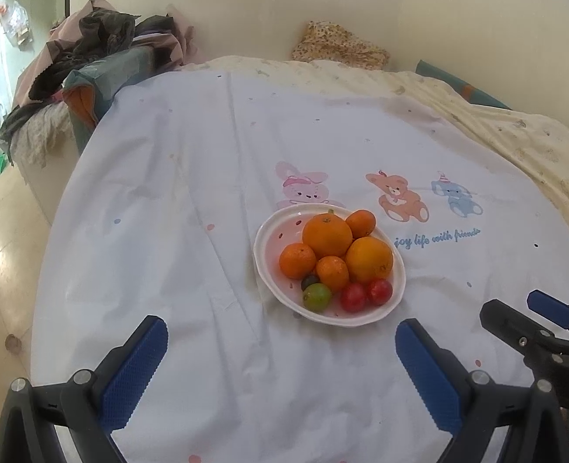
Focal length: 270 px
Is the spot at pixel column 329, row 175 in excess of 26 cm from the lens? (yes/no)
Yes

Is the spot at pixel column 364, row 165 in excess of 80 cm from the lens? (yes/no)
No

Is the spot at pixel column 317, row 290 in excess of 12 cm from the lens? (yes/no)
Yes

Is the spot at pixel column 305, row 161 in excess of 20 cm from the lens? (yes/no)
Yes

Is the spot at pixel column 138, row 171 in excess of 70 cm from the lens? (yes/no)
No

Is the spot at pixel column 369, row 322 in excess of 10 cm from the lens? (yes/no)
Yes

